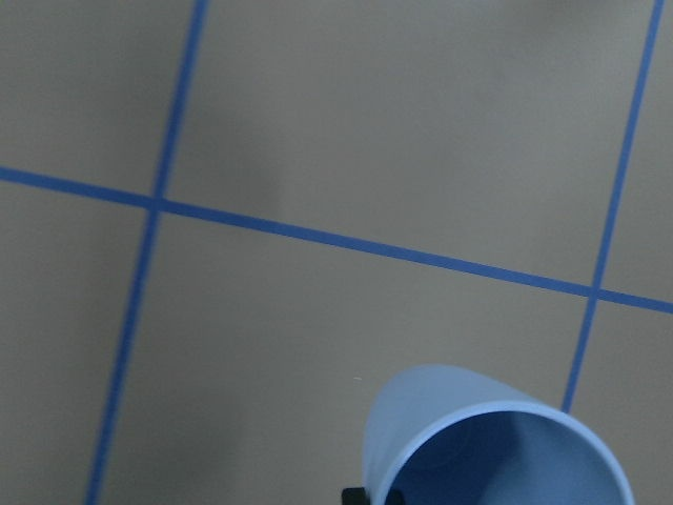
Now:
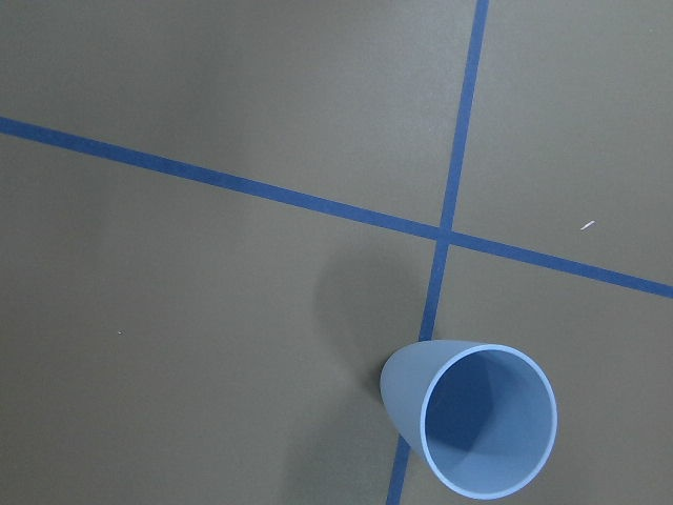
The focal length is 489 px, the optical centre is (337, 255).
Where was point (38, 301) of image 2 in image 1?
[304, 359]
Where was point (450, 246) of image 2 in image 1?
[598, 301]
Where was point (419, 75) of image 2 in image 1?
[582, 162]
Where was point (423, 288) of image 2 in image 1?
[577, 336]
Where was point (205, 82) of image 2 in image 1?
[419, 182]
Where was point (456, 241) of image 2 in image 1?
[604, 296]
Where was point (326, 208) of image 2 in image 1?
[507, 278]
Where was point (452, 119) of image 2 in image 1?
[606, 198]
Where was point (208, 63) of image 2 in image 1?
[421, 166]
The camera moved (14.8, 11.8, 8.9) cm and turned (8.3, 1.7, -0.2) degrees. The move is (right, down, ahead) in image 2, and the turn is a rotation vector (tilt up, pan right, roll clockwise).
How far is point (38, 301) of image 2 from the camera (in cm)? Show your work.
In image 1: (304, 359)
Lens distortion: small
With the camera's turn undone = (304, 359) rotated by (-8.3, -1.7, 0.2) degrees = (287, 436)
Disparity in x = 287 - 38 = 249 px
Pixels from centre = 287 - 337 = -50 px
Depth = (focal length * move right - pixels from centre * move ahead) / disparity = (489 * 14.8 - (-50) * 8.9) / 249 = (7237.2 - (-445)) / 249 = 7682.2 / 249 = 30.9 cm
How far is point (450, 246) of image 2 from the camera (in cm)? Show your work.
In image 1: (598, 301)
Lens distortion: small
With the camera's turn undone = (598, 301) rotated by (-8.3, -1.7, 0.2) degrees = (585, 374)
Disparity in x = 585 - 450 = 135 px
Pixels from centre = 585 - 337 = 248 px
Depth = (focal length * move right - pixels from centre * move ahead) / disparity = (489 * 14.8 - 248 * 8.9) / 135 = (7237.2 - 2207.2) / 135 = 5030 / 135 = 37.3 cm
